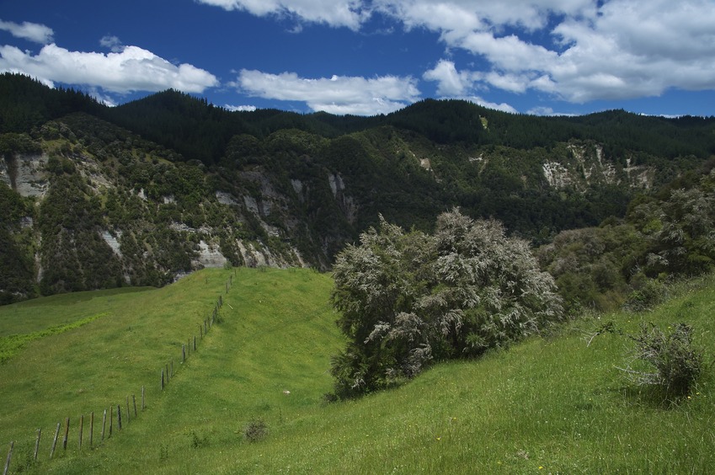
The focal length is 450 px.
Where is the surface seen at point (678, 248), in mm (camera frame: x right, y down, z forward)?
(32686, 1158, 45406)

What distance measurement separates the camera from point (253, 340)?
50.2 m

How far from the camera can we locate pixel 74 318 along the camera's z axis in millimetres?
60438

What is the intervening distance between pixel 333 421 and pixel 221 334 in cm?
3196

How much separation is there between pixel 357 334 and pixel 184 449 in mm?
12779

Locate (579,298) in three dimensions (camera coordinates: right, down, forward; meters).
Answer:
(29.63, 8.14, 59.41)

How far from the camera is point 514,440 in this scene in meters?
9.55

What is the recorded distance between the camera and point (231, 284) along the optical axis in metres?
61.2

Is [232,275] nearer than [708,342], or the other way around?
[708,342]

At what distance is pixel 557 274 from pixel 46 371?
228 feet

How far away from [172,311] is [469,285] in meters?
36.6

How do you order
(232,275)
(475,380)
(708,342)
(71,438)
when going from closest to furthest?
(708,342) < (475,380) < (71,438) < (232,275)

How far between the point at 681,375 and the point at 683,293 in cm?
1309

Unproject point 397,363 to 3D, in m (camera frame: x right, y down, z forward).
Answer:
(2.55, 8.10, 28.67)

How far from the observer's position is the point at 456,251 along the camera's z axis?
29250 mm

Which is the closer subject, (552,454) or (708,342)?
(552,454)

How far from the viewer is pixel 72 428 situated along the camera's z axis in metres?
28.8

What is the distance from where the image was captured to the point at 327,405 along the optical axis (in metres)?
28.5

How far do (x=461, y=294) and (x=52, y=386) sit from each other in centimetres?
3248

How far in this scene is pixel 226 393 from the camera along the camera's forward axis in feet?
124

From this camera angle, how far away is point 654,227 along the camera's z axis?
2488 inches

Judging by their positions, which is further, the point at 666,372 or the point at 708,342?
the point at 708,342

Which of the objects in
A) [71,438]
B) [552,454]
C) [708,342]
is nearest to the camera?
[552,454]
